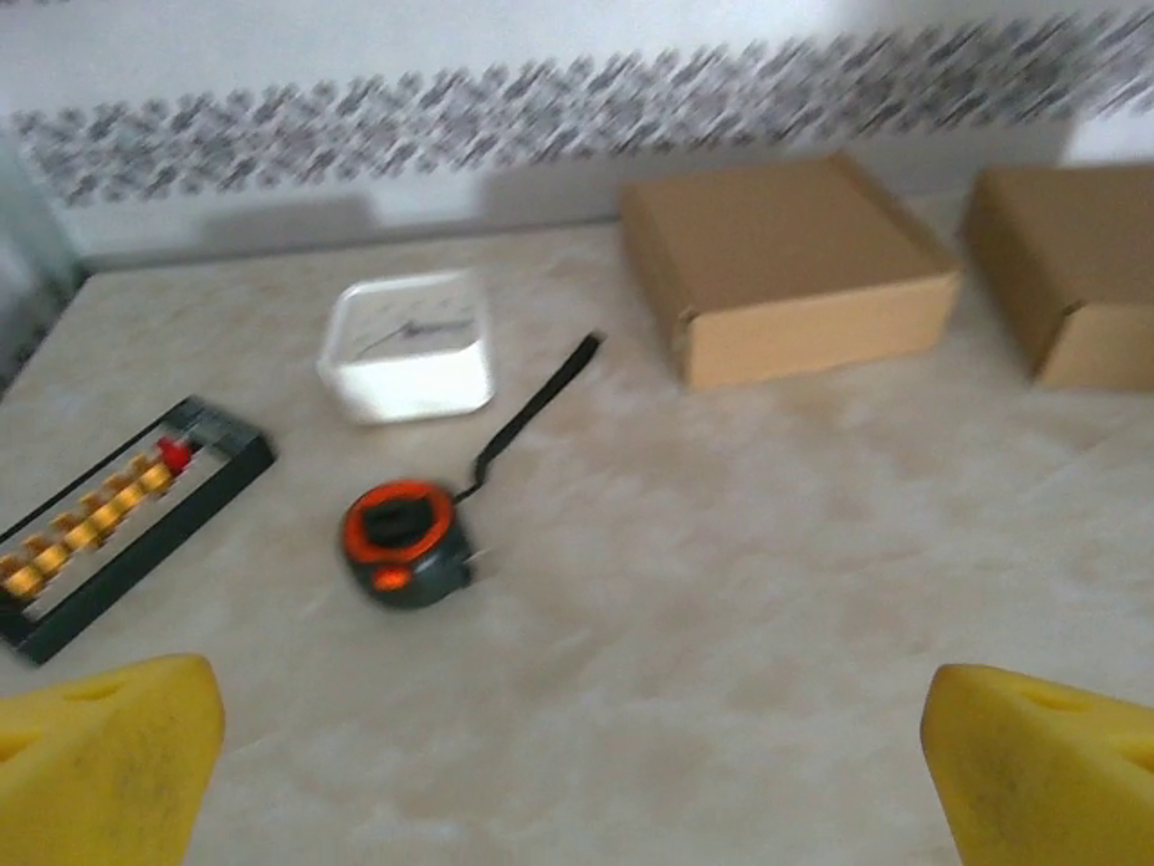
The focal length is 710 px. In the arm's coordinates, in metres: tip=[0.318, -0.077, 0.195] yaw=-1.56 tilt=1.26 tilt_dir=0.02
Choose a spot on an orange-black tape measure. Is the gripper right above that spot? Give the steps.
Orange-black tape measure: at (404, 540)
Where the gripper would land: below the image
Gap right in the image ≈ -0.073 m
Gap up in the image ≈ 0.142 m
Image right, in the arm's axes = (cos(yaw), sin(yaw)) = (cos(-1.56), sin(-1.56)) = (0.011, -1.000)
Image up, in the arm's axes = (-sin(yaw), cos(yaw)) = (1.000, 0.011)
Move = gap right * image right + gap up * image up = -0.073 * (0.011, -1.000) + 0.142 * (1.000, 0.011) = (0.141, 0.075) m
New position = tip + move = (0.318, -0.077) + (0.141, 0.075) = (0.459, -0.002) m
Length of the move = sqrt(0.141^2 + 0.075^2) = 0.160 m
Lined up (within 0.02 m)? 0.160 >= 0.02, so no
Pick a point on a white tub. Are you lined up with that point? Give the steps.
White tub: at (406, 343)
Where the gripper would land: below the image
Gap right in the image ≈ -0.094 m
Gap up in the image ≈ 0.274 m
Image right, in the arm's axes = (cos(yaw), sin(yaw)) = (cos(-1.56), sin(-1.56)) = (0.011, -1.000)
Image up, in the arm's axes = (-sin(yaw), cos(yaw)) = (1.000, 0.011)
Move = gap right * image right + gap up * image up = -0.094 * (0.011, -1.000) + 0.274 * (1.000, 0.011) = (0.273, 0.097) m
New position = tip + move = (0.318, -0.077) + (0.273, 0.097) = (0.591, 0.020) m
Length of the move = sqrt(0.273^2 + 0.097^2) = 0.290 m
Lined up (within 0.02 m)? 0.290 >= 0.02, so no
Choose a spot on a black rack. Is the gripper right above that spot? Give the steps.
Black rack: at (112, 524)
Where the gripper would land: below the image
Gap right in the image ≈ -0.223 m
Gap up in the image ≈ 0.169 m
Image right, in the arm's axes = (cos(yaw), sin(yaw)) = (cos(-1.56), sin(-1.56)) = (0.011, -1.000)
Image up, in the arm's axes = (-sin(yaw), cos(yaw)) = (1.000, 0.011)
Move = gap right * image right + gap up * image up = -0.223 * (0.011, -1.000) + 0.169 * (1.000, 0.011) = (0.167, 0.225) m
New position = tip + move = (0.318, -0.077) + (0.167, 0.225) = (0.485, 0.148) m
Length of the move = sqrt(0.167^2 + 0.225^2) = 0.280 m
Lined up (within 0.02 m)? 0.280 >= 0.02, so no
